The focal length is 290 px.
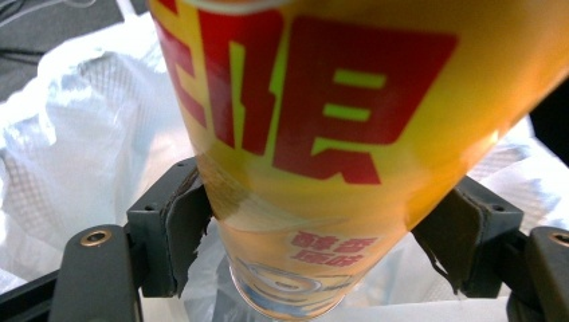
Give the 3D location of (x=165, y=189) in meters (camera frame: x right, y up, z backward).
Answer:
(-0.032, -0.008, -0.078)

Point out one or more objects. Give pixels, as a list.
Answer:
- can (321, 101)
- bag (81, 134)

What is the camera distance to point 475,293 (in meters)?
0.076

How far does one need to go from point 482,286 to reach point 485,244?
0.041 feet

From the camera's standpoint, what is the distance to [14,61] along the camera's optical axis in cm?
132.1

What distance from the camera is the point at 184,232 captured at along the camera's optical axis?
0.255 ft

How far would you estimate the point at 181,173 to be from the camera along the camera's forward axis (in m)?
0.086

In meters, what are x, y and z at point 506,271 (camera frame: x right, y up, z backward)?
(0.054, -0.027, -0.071)

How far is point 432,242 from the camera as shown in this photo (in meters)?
0.090

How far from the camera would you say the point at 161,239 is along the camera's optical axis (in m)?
0.070

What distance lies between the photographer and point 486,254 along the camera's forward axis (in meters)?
0.073

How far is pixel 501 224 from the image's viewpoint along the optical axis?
0.070 meters
